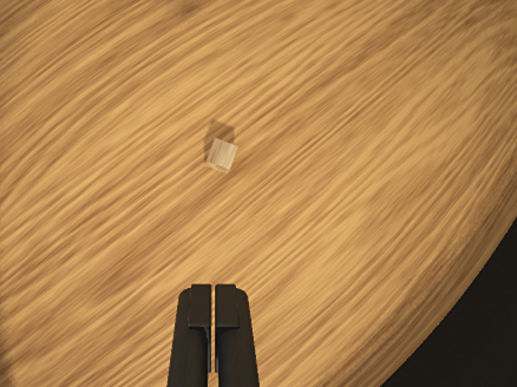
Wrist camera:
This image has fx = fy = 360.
How deep is the cube near (221, 156) relative to the fingertips, in the gripper's pointing direction (centimeters)?
23.4

In end-effector terms, how much left/right and up/down until the tool tip points at the surface at (7, 355) (centimeters)? Use signs: + is left and down.
22.3, 19.5

How far into the scene is the surface at (7, 355), counting from the camera (centimeters)?
32.7

